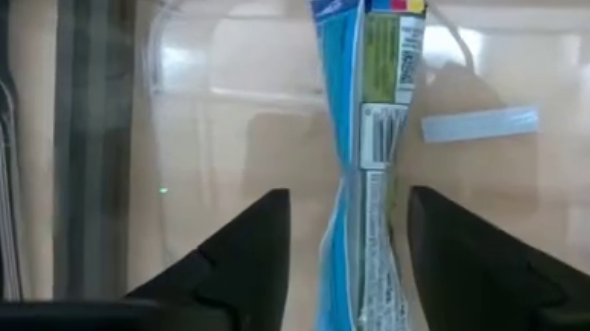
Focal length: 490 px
[INFO] remaining TCP advance to the blue bar at (367, 176) (cm): 3
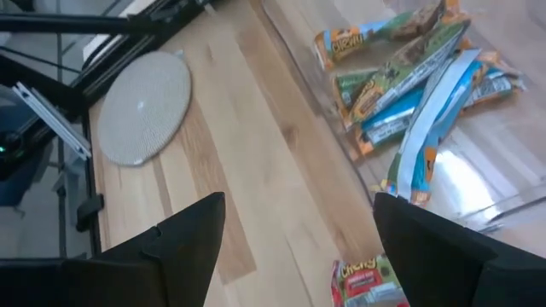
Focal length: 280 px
[INFO] remaining TCP advance to the round pale disc (cm): 34
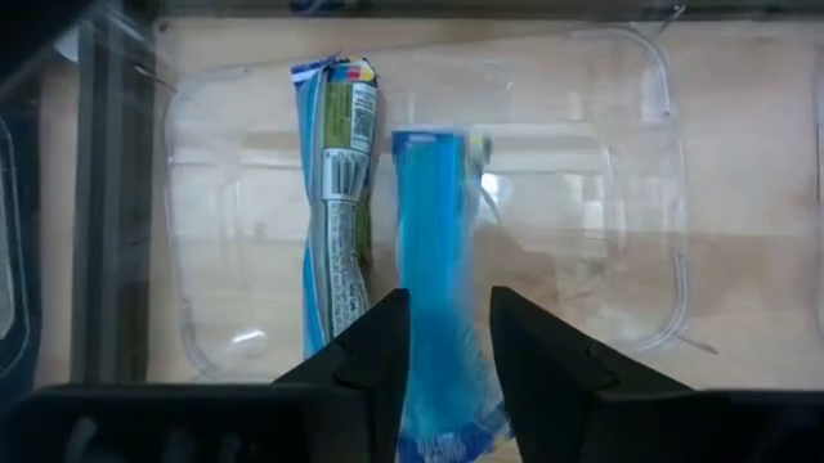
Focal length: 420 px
[INFO] remaining TCP advance to the bright blue bar at (438, 245) (cm): 2
